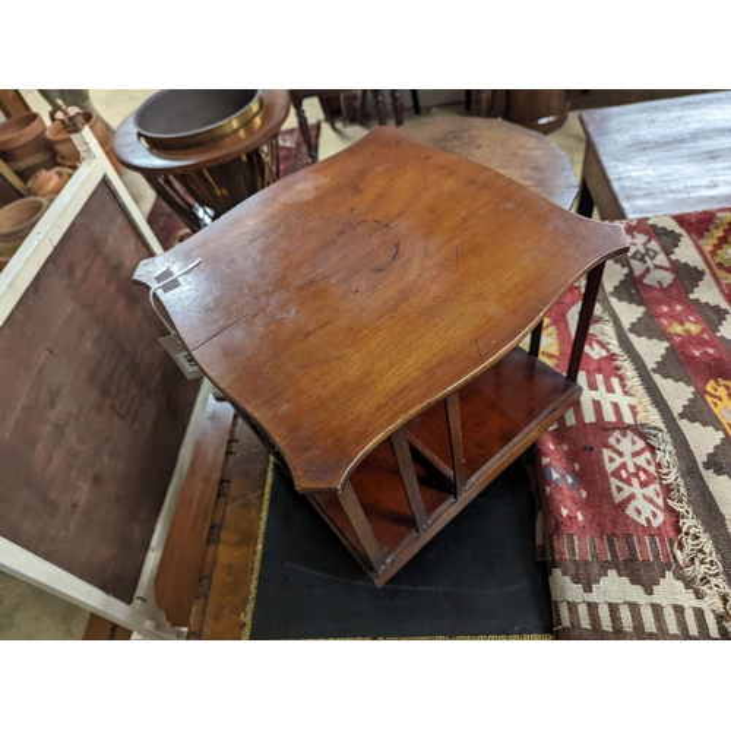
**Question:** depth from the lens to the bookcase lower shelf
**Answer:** Approx. 827 millimeters.

